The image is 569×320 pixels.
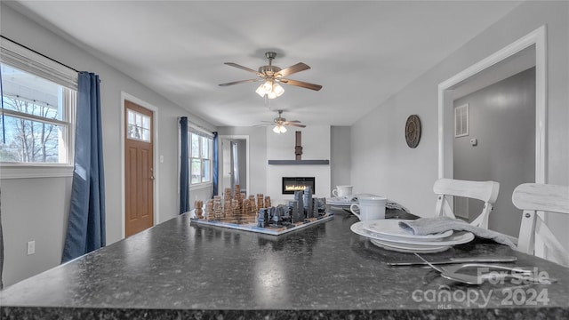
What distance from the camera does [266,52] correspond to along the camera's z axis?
8.94ft

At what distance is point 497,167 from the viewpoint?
158 inches

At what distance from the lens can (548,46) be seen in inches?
69.7

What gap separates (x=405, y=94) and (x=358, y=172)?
3.27 meters

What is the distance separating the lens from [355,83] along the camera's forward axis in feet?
12.6

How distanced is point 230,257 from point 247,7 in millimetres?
1897

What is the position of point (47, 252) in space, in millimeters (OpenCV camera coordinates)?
(-2051, 797, 2408)

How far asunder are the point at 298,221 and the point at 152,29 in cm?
215

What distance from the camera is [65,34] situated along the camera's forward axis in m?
2.43

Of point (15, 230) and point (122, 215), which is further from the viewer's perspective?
point (122, 215)

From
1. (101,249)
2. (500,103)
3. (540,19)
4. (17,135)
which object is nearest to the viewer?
(101,249)

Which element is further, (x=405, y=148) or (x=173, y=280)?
(x=405, y=148)

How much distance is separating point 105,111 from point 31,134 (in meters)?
0.91

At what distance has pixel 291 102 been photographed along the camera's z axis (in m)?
4.97

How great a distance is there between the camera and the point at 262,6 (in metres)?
2.00

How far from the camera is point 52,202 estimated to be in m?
2.44

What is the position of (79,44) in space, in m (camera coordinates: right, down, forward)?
(-1.95, -1.10, 2.65)

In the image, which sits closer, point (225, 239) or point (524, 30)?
point (225, 239)

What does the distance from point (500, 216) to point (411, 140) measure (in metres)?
1.70

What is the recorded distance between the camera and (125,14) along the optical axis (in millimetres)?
2088

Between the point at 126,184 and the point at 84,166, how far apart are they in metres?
1.04

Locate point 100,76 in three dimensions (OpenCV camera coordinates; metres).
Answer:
(-2.03, -0.91, 3.06)

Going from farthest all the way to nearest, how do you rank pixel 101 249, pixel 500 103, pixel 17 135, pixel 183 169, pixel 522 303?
1. pixel 183 169
2. pixel 500 103
3. pixel 17 135
4. pixel 101 249
5. pixel 522 303
